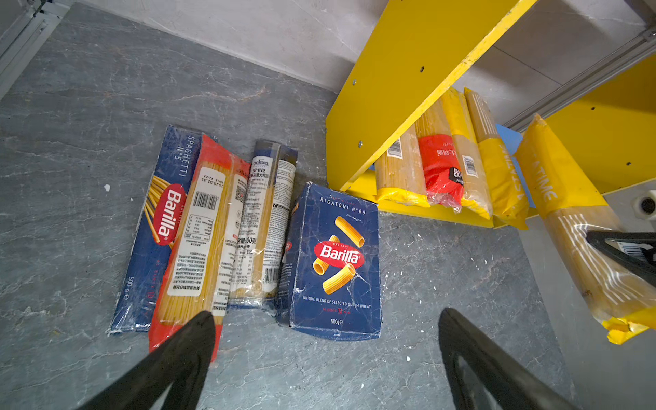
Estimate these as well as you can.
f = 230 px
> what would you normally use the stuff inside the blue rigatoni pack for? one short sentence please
it's normally boiled and eaten as a meal.
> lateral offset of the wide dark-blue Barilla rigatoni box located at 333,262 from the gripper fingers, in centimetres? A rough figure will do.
1 to the right
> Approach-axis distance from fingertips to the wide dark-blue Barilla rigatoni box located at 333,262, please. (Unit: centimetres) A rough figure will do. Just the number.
19
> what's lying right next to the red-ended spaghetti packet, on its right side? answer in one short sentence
a see-through packet of long pasta with blue ends is lying just to its right.
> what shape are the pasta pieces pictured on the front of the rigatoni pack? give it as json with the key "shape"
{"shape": "tube"}
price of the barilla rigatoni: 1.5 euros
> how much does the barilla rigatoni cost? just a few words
1.5 euros
